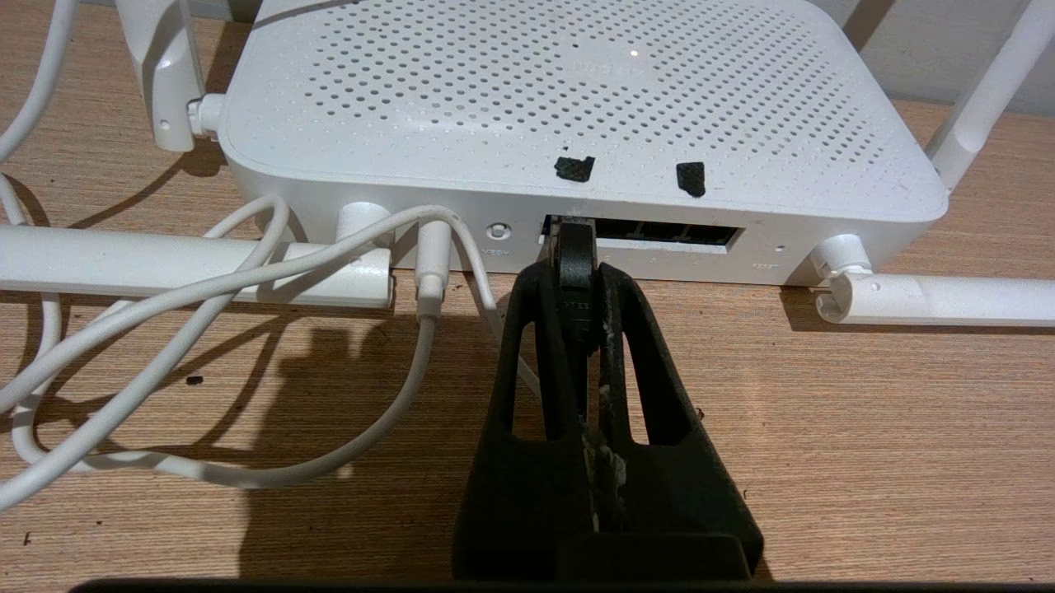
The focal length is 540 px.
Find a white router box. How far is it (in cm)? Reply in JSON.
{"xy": [408, 104], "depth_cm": 13.9}
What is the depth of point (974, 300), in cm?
15.1
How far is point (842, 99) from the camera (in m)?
0.171
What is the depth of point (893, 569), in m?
0.133
